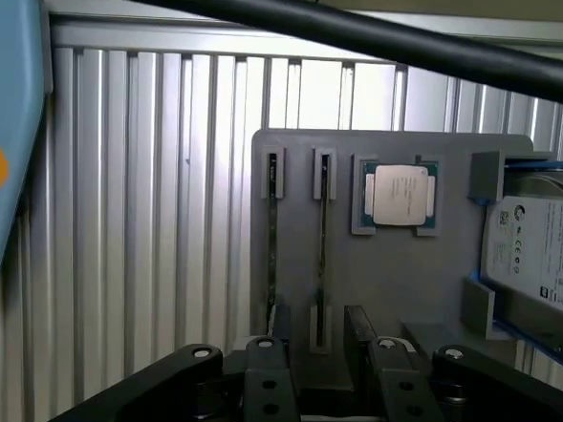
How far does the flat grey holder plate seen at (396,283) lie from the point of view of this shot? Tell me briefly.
Estimated at 11.1 in.

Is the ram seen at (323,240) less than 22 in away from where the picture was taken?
yep

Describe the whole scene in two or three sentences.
A robot's gripper reaches in from the bottom of the view over a ridged metal surface. Beneath it is a plate holding computer parts: two thin upright modules, a processor and a hard drive. A black cable crosses the top, and part of a light blue object shows at the left edge.

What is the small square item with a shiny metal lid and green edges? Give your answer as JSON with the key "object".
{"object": "processor"}

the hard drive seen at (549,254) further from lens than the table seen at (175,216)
nope

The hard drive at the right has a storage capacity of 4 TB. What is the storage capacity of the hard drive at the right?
The hard drive has a storage capacity of 4 TB.

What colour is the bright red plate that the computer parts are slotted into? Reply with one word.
Grey

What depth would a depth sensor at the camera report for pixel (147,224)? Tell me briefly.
Depth: 11.4 in.

